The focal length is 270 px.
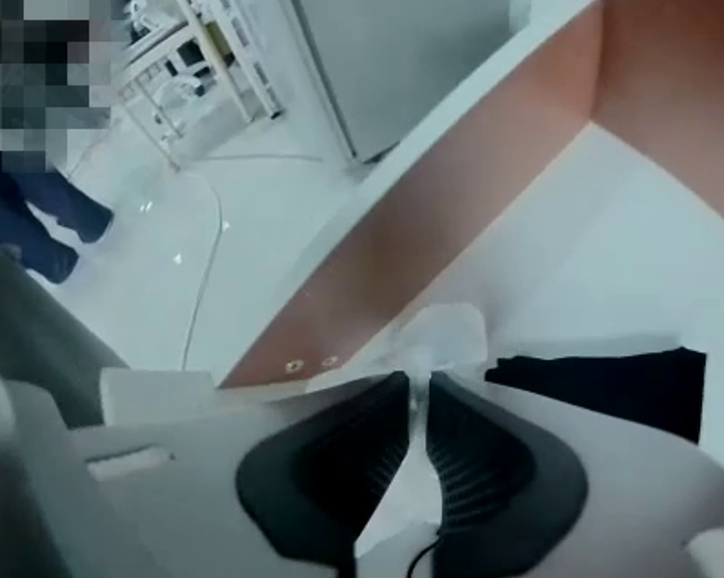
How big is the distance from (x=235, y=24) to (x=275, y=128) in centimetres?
35.9

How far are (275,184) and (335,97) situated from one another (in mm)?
325

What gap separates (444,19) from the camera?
0.36m

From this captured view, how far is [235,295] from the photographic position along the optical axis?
61.9 cm

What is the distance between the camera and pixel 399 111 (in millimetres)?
511

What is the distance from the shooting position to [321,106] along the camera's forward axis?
1.473 ft

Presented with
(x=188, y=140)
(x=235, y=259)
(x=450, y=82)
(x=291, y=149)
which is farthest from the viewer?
(x=188, y=140)

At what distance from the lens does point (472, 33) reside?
1.327 feet

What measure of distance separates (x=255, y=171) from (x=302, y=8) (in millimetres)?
515

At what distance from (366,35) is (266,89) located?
1.951ft

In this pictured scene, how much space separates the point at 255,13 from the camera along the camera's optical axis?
0.36 metres

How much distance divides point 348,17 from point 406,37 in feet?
0.42

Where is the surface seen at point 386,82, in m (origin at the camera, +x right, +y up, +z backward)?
(0.031, 0.401, -0.445)

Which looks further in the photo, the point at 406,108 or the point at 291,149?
the point at 291,149

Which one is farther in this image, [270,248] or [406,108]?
[270,248]

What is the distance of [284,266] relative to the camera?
0.60 m

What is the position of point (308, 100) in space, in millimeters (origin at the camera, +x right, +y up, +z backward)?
(-115, 339, -442)

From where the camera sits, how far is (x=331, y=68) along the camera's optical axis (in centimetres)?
38.9

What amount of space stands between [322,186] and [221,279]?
1.076 ft

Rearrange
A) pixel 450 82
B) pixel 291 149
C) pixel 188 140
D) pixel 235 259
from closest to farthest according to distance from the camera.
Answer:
1. pixel 450 82
2. pixel 235 259
3. pixel 291 149
4. pixel 188 140

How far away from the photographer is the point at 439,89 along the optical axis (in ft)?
1.64

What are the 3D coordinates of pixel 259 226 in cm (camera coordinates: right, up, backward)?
(-25.5, 14.6, -66.5)

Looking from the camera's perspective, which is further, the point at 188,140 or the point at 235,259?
the point at 188,140
